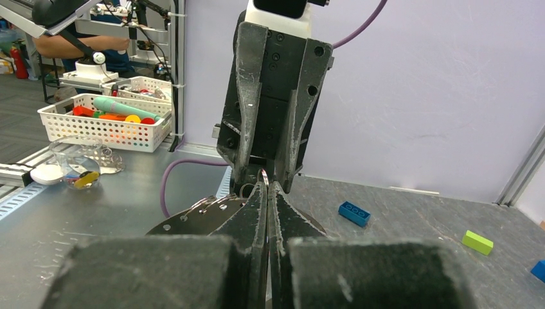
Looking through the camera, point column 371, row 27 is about 673 mm away.
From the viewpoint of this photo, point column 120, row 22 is 676 mm away.
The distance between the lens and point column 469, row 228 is 664 mm.
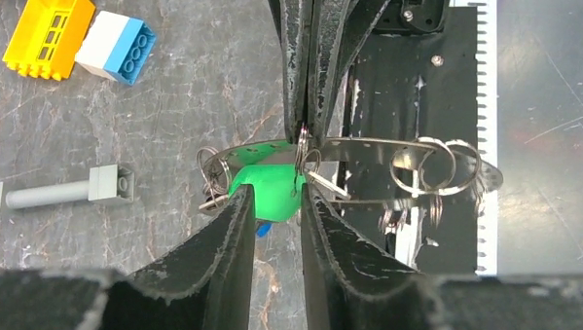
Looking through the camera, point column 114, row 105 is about 445 mm away.
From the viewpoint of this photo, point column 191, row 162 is 413 mm away.
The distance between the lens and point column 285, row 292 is 366 mm.
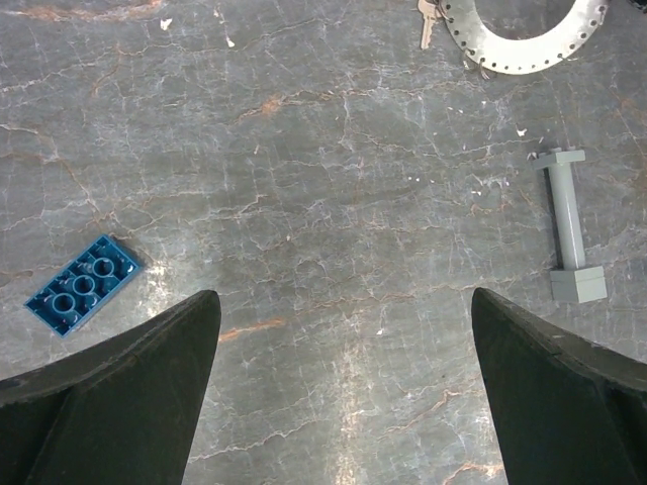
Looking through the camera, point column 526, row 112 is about 399 mm away.
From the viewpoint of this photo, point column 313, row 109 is 353 mm away.
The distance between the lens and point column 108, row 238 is 294 mm.
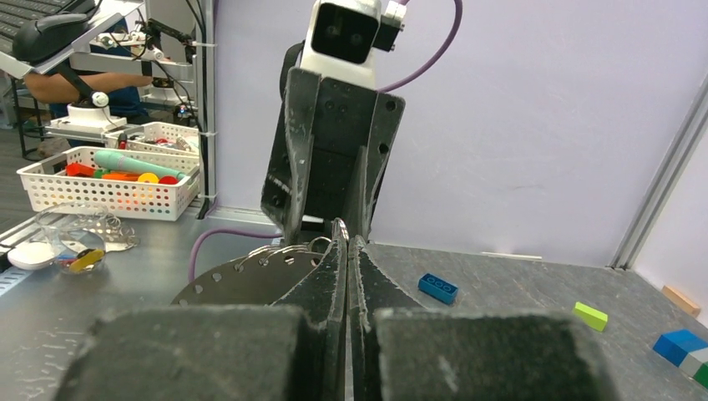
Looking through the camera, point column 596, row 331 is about 615 mm away.
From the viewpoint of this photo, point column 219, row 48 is 695 mm away.
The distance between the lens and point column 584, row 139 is 784 mm.
